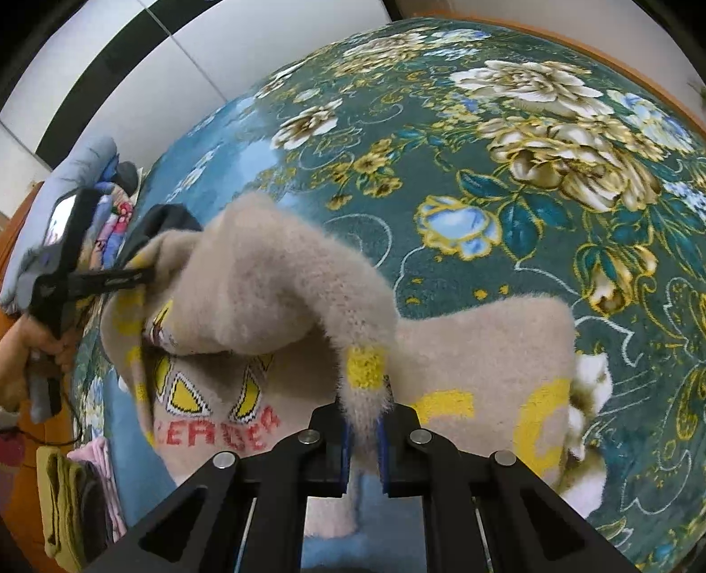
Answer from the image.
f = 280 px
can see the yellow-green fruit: 0
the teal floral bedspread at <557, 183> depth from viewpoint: 0.21 m
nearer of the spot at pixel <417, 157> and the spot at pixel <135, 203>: the spot at pixel <417, 157>
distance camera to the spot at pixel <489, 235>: 0.22 m
